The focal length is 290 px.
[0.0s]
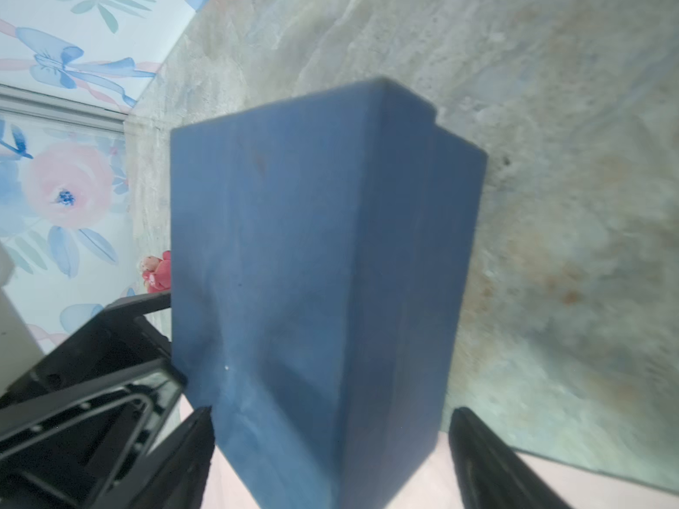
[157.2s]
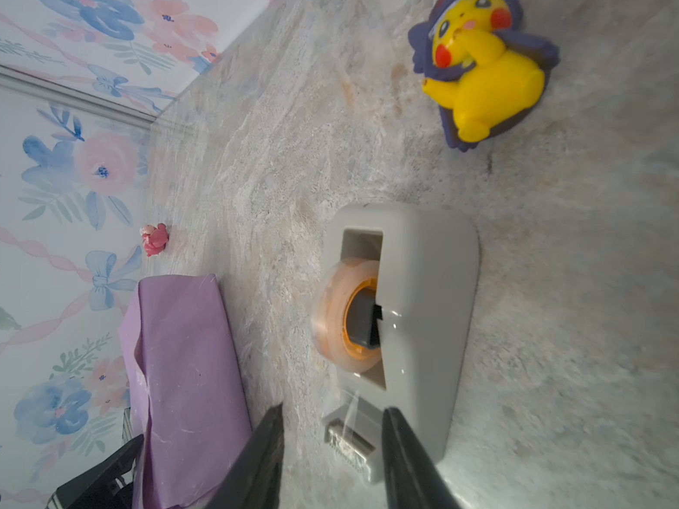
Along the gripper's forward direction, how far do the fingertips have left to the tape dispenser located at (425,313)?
3.2 centimeters

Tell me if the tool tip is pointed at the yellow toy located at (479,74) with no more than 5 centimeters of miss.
no

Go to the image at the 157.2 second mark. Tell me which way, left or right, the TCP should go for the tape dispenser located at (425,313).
right

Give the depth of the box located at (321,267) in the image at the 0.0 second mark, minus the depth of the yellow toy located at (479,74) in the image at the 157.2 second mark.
-3.3 centimeters

